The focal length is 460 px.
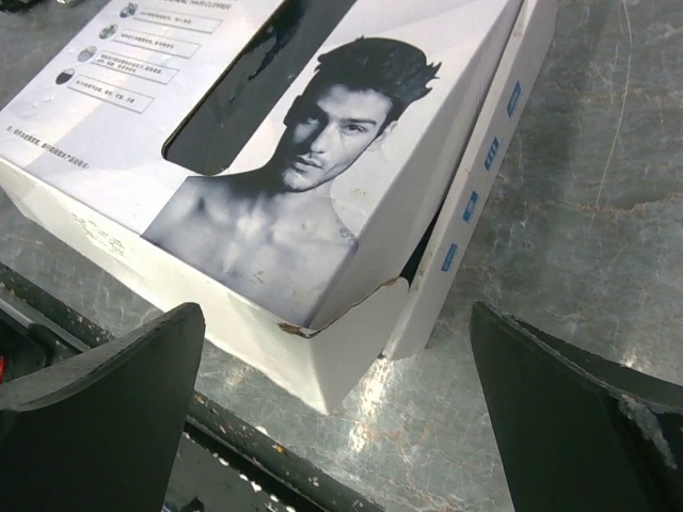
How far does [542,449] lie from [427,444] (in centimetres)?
19.0

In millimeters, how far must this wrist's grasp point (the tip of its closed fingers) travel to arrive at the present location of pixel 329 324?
11

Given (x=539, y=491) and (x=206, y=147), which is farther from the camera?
(x=206, y=147)

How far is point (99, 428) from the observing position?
0.279 ft

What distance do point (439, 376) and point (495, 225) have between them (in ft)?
0.311

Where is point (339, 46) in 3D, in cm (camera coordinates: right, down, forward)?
(-0.1, -9.2, 20.1)

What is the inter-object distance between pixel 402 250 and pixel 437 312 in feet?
0.304

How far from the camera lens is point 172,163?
0.197 meters

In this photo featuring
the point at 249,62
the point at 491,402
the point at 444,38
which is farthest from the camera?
the point at 249,62

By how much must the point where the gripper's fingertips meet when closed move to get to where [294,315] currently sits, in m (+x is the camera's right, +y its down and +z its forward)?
(-0.014, 0.002, 0.001)

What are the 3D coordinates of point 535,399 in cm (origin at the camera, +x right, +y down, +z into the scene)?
(4.3, 3.2, 10.1)

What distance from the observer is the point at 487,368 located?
132 millimetres

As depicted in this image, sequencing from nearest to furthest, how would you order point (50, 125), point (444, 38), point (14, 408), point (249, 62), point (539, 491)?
point (14, 408) → point (539, 491) → point (444, 38) → point (249, 62) → point (50, 125)

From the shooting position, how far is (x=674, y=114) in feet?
0.757

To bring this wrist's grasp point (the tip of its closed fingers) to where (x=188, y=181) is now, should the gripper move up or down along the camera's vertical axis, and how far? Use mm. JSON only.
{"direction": "up", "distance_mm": 48}

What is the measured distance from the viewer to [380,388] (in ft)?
0.954

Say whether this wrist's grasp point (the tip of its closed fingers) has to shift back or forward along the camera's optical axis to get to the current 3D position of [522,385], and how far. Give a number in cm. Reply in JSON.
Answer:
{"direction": "back", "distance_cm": 4.1}

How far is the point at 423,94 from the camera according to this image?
0.176 metres

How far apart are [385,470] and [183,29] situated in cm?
28.0

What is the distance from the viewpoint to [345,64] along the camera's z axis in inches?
7.69

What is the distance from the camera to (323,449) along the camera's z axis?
306 mm

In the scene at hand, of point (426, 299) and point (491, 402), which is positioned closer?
point (491, 402)

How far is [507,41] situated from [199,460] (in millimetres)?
347

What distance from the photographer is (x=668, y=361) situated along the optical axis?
0.731 ft

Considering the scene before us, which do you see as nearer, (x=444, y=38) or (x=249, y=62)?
(x=444, y=38)

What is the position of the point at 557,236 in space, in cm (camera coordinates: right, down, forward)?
(11.8, -1.1, 25.1)

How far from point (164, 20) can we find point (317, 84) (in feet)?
0.389
